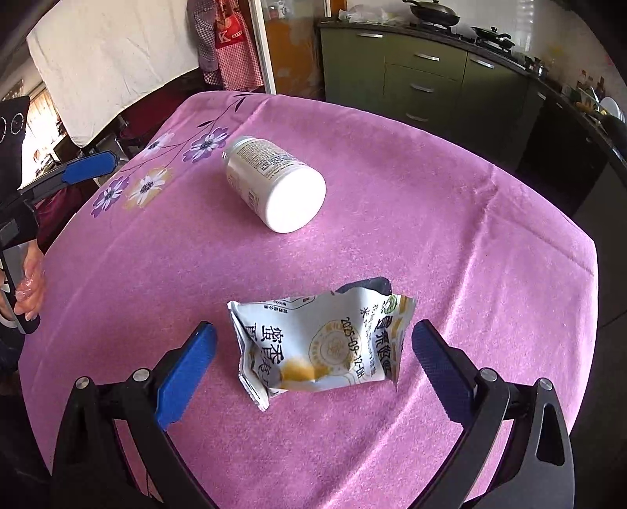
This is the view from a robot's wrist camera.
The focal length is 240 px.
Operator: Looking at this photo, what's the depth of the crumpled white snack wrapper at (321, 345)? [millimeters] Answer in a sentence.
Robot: Along the camera's viewing axis, the crumpled white snack wrapper at (321, 345) is 91 mm out.
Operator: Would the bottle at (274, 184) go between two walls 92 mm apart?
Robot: yep
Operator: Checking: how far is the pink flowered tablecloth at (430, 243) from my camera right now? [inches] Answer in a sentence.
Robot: In camera coordinates, the pink flowered tablecloth at (430, 243) has a depth of 5.8 in.
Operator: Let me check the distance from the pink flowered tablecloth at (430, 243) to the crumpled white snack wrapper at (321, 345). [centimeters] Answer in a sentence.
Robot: A string stretched from the pink flowered tablecloth at (430, 243) to the crumpled white snack wrapper at (321, 345) would measure 10.4 cm.
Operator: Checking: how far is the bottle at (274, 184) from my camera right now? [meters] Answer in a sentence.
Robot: Relative to the camera, the bottle at (274, 184) sits at a depth of 0.127 m.
